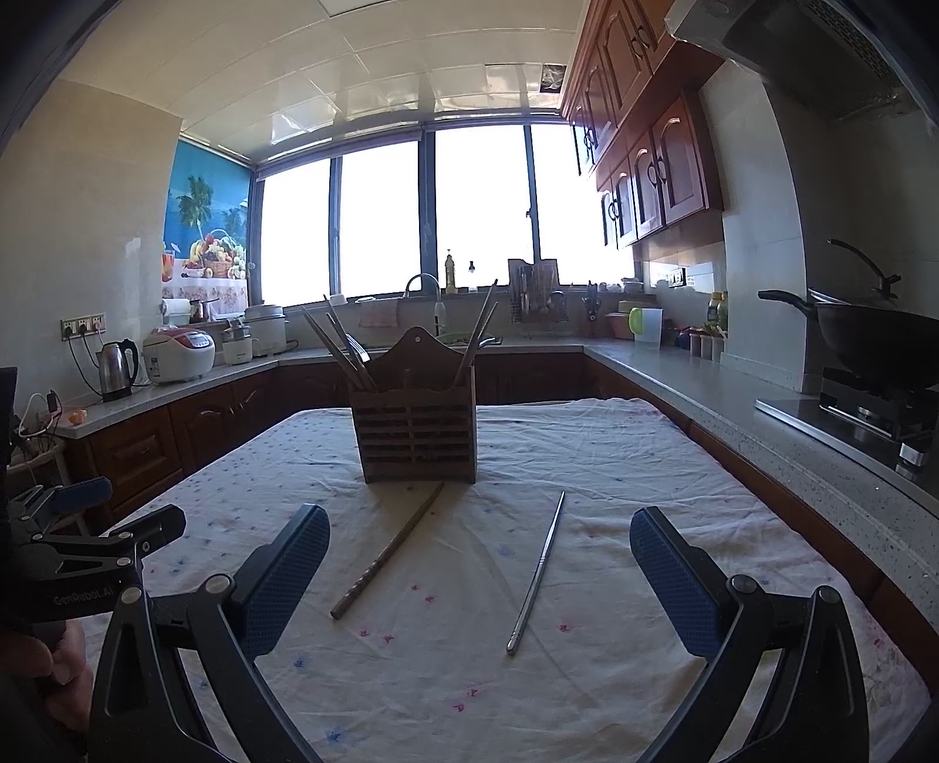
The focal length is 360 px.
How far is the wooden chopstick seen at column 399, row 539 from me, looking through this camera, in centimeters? 31.2
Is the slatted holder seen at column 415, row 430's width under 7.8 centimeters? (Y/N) N.
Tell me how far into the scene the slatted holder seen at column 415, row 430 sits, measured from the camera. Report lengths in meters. 0.418
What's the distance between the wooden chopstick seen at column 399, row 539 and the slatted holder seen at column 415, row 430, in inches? 5.6
